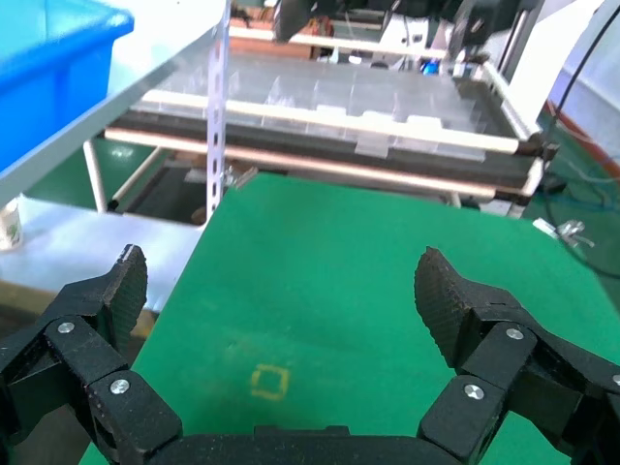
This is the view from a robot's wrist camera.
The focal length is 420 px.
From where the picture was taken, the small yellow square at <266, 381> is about 18.7 inches away.
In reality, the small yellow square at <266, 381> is 1.7 inches wide.
